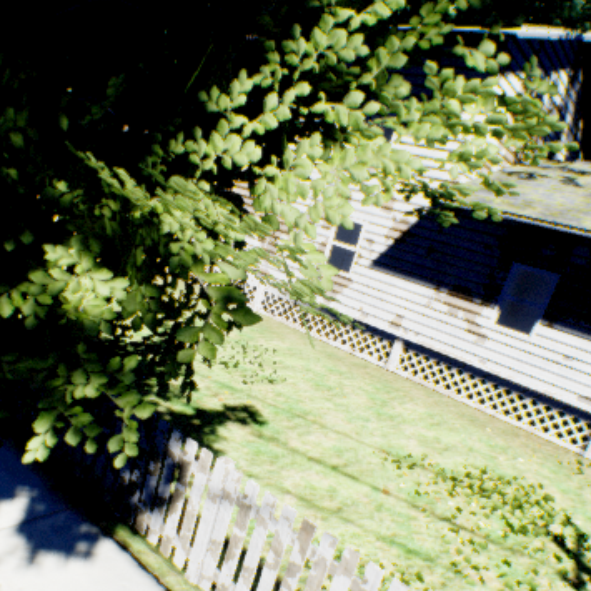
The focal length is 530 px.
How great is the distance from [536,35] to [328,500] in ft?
37.7

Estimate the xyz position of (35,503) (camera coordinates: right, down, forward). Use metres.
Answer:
(-2.58, 2.07, 4.89)

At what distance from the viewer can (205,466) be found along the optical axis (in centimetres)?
449

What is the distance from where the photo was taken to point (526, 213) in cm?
1177

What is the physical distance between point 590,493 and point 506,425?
2.95m

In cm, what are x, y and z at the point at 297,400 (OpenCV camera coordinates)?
(1, 210, 1028)

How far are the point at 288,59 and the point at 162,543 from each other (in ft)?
15.2

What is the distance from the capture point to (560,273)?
40.8 feet

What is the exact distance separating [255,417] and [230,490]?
180 inches

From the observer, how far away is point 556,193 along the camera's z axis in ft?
44.4

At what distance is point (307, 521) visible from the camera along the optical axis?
3877 millimetres

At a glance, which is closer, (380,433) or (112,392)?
(112,392)

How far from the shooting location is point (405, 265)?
14.5 meters

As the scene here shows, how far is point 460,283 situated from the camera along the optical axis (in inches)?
537

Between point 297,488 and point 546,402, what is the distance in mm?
7992

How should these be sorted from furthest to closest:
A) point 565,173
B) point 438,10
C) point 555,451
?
point 565,173, point 555,451, point 438,10

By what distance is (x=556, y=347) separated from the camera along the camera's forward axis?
40.5 ft

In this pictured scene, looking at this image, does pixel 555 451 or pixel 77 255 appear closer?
pixel 77 255

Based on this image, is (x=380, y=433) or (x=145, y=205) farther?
(x=380, y=433)

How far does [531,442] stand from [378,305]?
16.8 ft

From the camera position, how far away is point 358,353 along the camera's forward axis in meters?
15.2

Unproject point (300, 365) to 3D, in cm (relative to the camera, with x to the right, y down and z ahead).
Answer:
(9, 175, 1275)

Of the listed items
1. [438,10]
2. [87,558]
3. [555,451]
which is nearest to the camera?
[438,10]
